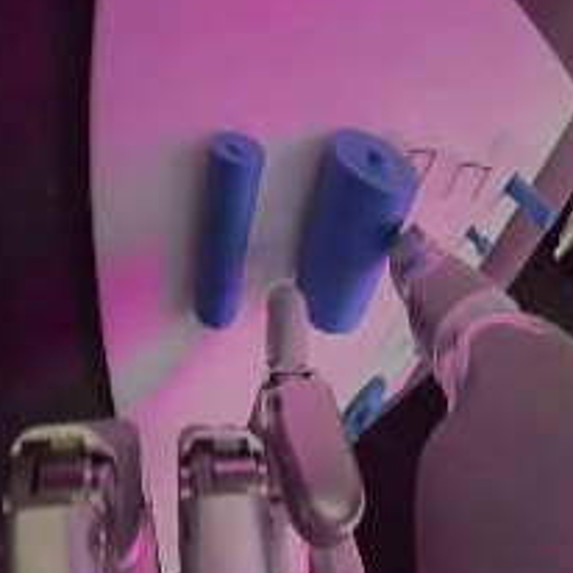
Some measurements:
Input: depth of the thick blue cylinder seen at column 357, row 223
(A) 26.3 cm
(B) 12.6 cm
(C) 54.9 cm
(D) 6.0 cm
Output: (B)
Input: When you look at this photo, can you tell me which of the two, the thinner blue cylinder seen at column 226, row 223 or the point at column 535, row 168, is positioned farther away from the camera that took it?
(A) the point at column 535, row 168
(B) the thinner blue cylinder seen at column 226, row 223
Output: (A)
Input: Range to the point at column 210, row 293?
(A) 11.8 cm
(B) 3.2 cm
(C) 6.1 cm
Output: (A)
Input: Depth of the point at column 418, row 93 from the viewer?
(A) 7.3 cm
(B) 14.4 cm
Output: (B)
Input: Which one is less deep in the scene, the point at column 543, row 95 or the point at column 465, row 54?
(A) the point at column 465, row 54
(B) the point at column 543, row 95
Output: (A)
Input: What's the depth to the point at column 340, row 362?
(A) 45.2 cm
(B) 26.8 cm
(C) 76.5 cm
Output: (B)
